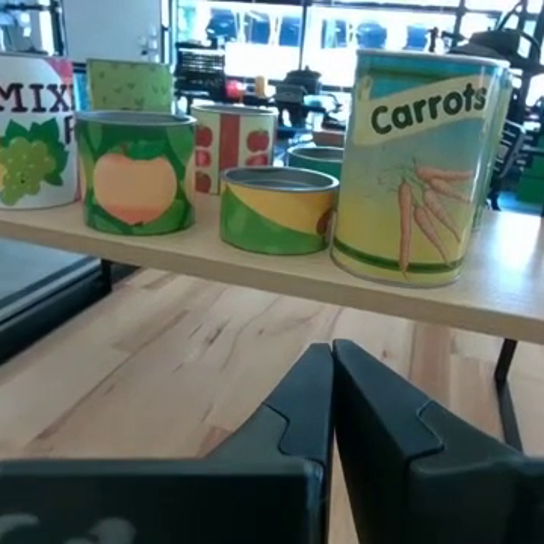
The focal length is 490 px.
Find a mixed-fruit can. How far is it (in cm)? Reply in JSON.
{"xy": [15, 127], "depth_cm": 26.1}
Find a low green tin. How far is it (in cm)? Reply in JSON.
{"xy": [277, 209], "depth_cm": 23.3}
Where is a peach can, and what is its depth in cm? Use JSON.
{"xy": [139, 170], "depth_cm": 24.1}
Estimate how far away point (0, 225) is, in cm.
26.3
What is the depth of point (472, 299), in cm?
20.9
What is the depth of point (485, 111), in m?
0.196
